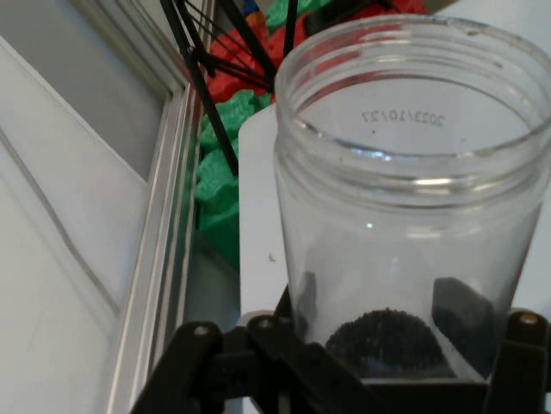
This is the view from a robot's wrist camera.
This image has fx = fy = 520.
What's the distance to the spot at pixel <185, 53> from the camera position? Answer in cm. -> roughly 70.7 centimetres
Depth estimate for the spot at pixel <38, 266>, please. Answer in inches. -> roughly 23.0 inches
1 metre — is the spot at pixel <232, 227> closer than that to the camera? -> yep
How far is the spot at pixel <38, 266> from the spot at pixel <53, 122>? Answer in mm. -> roughly 223 millimetres
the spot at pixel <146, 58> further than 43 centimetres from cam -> yep
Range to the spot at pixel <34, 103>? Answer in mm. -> roughly 692 millimetres
